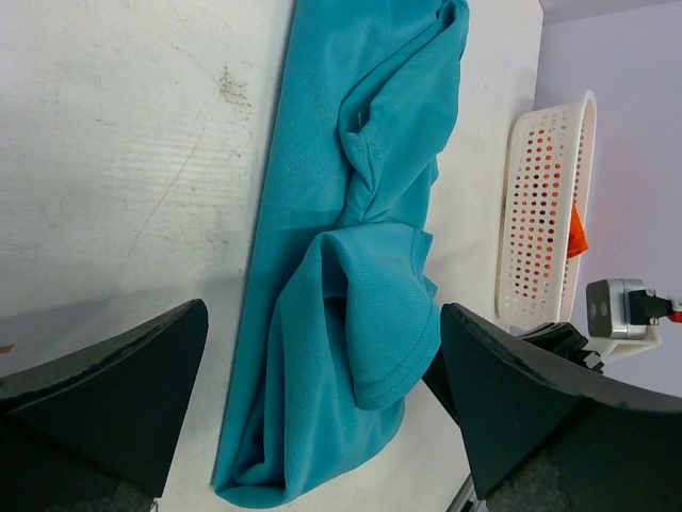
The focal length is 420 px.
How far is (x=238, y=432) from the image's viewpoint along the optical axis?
8.09 inches

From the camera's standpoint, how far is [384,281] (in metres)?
0.216

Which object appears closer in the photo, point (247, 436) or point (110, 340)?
point (110, 340)

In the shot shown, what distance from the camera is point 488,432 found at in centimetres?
10.3

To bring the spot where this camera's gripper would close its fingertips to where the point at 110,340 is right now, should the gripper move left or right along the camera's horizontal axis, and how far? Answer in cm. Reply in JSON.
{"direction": "left", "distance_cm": 5.2}

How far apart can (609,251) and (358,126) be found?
650 millimetres

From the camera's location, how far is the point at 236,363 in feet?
0.659

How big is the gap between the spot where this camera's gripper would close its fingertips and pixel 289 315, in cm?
5.4

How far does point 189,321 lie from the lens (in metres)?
0.131

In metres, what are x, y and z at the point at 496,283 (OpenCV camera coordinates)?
(0.225, 0.032, 0.599)

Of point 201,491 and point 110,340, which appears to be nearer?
point 110,340

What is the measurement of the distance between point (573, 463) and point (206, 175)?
0.521 feet

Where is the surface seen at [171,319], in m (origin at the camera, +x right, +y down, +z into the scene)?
(-0.048, 0.017, 0.121)

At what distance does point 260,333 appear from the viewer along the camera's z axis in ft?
0.675

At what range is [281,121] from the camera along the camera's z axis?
19.7cm

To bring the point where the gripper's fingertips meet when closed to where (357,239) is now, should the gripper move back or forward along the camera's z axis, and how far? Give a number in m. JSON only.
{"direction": "forward", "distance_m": 0.064}

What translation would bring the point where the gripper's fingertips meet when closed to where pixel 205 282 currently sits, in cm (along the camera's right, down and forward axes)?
(-5.3, -0.8, 3.3)

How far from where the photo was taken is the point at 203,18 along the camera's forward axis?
164 millimetres

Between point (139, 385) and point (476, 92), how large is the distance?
440mm

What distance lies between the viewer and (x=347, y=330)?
0.209 m

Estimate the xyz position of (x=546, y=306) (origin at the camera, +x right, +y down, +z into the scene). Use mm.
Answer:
(272, 60, 547)

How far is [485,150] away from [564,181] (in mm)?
113

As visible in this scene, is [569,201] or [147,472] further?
[569,201]

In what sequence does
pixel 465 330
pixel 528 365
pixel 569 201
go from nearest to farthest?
pixel 528 365 → pixel 465 330 → pixel 569 201

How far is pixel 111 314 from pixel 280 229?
8.4cm

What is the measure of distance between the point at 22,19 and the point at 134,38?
33 millimetres

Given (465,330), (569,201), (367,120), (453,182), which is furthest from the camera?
(569,201)
